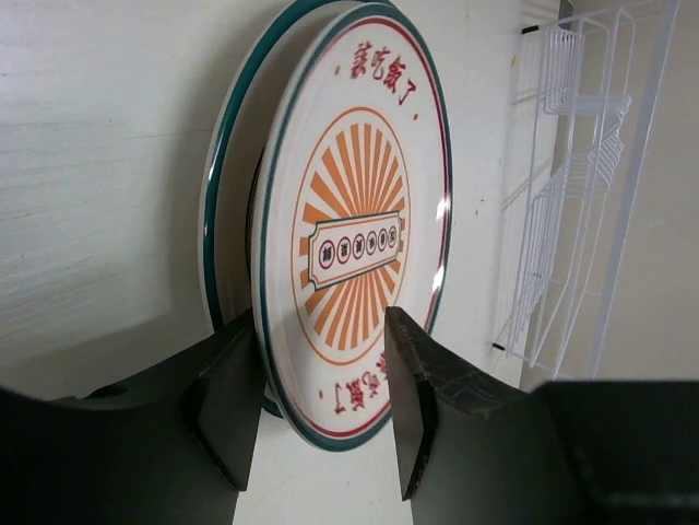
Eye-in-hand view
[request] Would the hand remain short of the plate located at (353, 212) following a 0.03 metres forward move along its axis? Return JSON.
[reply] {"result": true}
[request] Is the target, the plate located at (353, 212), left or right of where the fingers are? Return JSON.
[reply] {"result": "right"}
